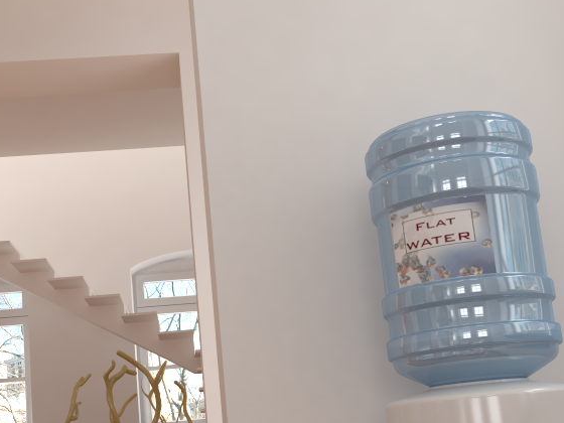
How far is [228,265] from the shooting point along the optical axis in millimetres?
2232

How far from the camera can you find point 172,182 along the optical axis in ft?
29.2

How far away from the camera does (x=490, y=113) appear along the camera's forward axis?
1.94 meters

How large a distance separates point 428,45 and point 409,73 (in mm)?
96

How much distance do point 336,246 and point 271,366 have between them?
348 mm

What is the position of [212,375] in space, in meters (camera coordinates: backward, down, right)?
(-4.57, 0.85, -0.36)

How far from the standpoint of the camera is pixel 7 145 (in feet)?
23.9

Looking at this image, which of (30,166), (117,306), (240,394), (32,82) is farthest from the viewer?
(30,166)

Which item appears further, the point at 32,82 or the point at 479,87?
the point at 32,82

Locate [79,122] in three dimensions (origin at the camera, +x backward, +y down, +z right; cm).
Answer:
(-696, -69, -158)

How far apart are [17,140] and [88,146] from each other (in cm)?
59

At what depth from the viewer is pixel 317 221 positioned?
2.29 meters

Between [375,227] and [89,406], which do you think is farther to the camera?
[89,406]

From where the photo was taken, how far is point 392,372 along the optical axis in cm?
220

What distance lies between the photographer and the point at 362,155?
2.34 metres

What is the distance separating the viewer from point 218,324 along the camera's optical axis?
7.54ft

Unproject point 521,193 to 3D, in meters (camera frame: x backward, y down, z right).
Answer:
(-1.92, -0.04, 0.51)

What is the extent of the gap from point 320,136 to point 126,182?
6.72 m

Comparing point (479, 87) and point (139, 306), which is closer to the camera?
point (479, 87)

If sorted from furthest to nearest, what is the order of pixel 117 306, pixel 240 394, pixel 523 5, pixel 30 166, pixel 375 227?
1. pixel 30 166
2. pixel 117 306
3. pixel 523 5
4. pixel 375 227
5. pixel 240 394

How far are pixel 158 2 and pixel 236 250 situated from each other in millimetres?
3155

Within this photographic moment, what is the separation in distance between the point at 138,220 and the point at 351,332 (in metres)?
6.74

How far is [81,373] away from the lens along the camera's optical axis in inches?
328
